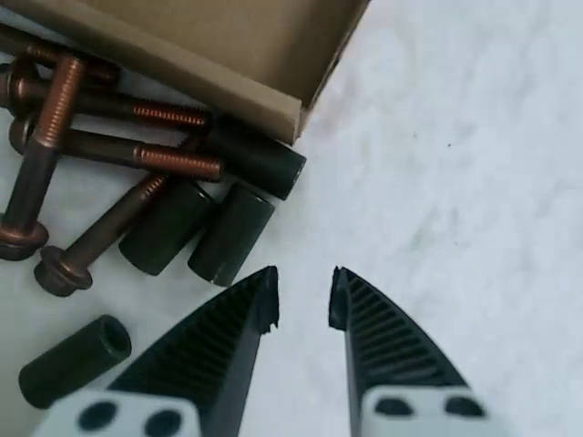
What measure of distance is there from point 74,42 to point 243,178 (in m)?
0.079

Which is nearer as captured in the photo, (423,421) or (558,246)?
(423,421)

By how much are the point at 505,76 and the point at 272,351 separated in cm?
14.4

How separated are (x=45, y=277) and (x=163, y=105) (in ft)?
0.246

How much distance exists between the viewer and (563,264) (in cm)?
16.8

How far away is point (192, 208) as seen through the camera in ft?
0.480

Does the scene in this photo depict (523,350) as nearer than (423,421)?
No

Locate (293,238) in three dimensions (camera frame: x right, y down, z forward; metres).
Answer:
(0.003, 0.010, 0.164)

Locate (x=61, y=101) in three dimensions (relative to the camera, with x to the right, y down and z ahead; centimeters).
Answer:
(-7.4, -3.7, 13.7)

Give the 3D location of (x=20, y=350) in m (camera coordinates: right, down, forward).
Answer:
(-0.103, 0.054, 0.161)

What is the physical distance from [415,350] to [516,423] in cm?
11.7

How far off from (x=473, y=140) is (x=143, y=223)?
0.430ft

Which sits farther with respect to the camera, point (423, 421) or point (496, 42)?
point (496, 42)

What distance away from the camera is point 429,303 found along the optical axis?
0.166 metres

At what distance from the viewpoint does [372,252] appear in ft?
0.542

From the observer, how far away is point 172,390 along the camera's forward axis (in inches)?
3.13

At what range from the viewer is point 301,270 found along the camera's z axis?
16.4 centimetres

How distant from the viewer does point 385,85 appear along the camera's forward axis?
0.540 feet

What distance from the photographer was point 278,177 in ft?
0.491

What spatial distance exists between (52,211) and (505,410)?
0.196 m

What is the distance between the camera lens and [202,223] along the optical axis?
153mm
